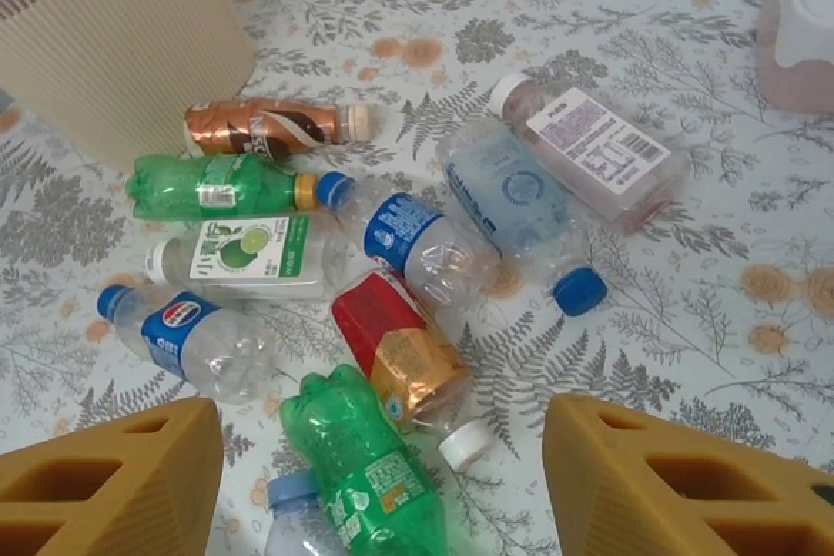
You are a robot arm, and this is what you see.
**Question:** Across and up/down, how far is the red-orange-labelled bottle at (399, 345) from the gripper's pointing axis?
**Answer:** right 1.2 centimeters, down 15.1 centimeters

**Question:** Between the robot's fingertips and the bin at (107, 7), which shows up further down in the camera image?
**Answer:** the robot's fingertips

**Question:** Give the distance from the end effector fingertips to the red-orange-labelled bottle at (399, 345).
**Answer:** approx. 25.6 centimeters

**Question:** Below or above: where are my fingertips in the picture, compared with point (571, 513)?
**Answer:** above

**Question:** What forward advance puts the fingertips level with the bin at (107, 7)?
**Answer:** approx. 37.7 centimeters

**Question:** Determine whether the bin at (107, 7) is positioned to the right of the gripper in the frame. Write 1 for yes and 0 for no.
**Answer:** 0

